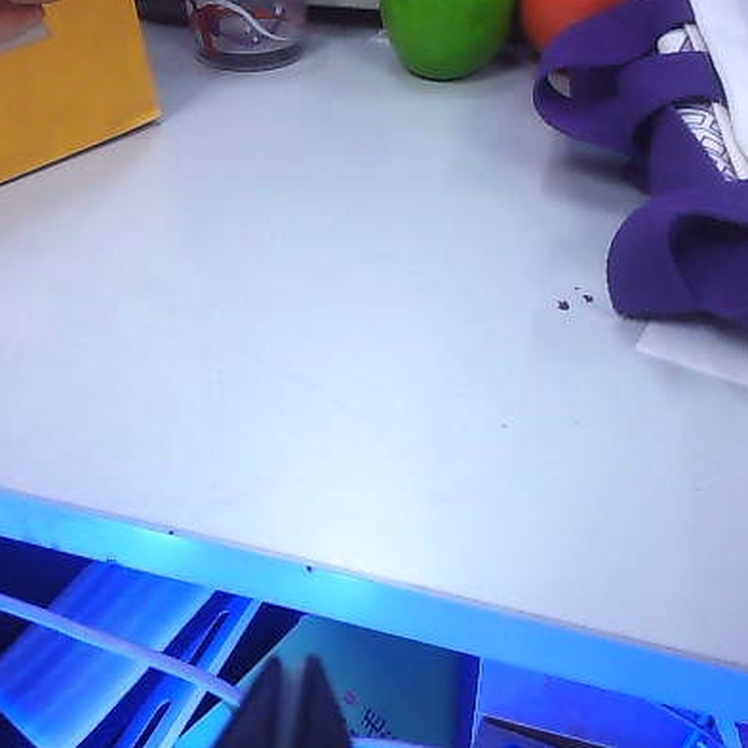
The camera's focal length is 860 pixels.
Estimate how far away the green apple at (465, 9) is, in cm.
50.5
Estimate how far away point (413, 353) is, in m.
0.330
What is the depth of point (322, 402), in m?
0.309
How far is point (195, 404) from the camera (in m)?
0.309
